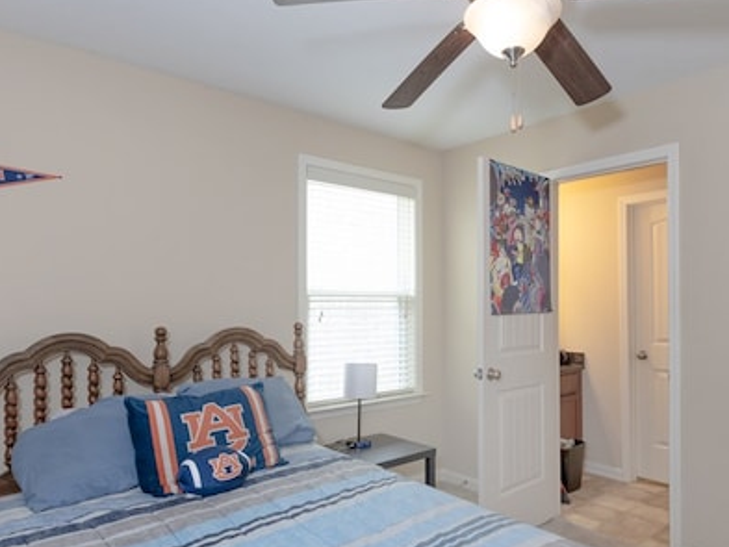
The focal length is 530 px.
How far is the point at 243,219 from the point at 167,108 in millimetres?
676

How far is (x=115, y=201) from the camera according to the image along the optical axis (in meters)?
2.70

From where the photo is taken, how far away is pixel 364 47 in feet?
8.22

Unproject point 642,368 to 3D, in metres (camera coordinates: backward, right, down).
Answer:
(-3.94, 2.19, 0.74)

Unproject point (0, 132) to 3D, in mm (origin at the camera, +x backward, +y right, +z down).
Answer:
(-2456, -1546, -599)

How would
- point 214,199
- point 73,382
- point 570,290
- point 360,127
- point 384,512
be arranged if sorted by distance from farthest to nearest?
point 570,290 > point 360,127 > point 214,199 > point 73,382 > point 384,512

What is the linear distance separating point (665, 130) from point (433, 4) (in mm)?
1529

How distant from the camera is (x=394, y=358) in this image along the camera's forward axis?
379cm

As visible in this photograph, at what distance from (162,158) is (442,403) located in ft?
8.36

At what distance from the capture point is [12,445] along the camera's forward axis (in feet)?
7.60

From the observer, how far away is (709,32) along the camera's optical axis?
225 centimetres

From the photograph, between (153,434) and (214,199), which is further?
(214,199)

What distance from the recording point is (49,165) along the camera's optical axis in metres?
2.55

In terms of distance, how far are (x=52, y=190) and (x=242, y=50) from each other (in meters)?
1.07

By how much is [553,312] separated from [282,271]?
5.64ft

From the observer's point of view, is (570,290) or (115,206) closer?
(115,206)

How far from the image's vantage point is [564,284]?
4.41 m

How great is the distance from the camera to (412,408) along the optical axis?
3.80 meters

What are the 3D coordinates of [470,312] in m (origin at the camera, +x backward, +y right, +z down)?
(-3.84, 0.79, 0.29)

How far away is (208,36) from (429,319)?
2358 mm

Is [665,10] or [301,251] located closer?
[665,10]

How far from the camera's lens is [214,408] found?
2.22 metres

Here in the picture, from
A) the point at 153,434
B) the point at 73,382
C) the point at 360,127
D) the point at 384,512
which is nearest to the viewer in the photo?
the point at 384,512
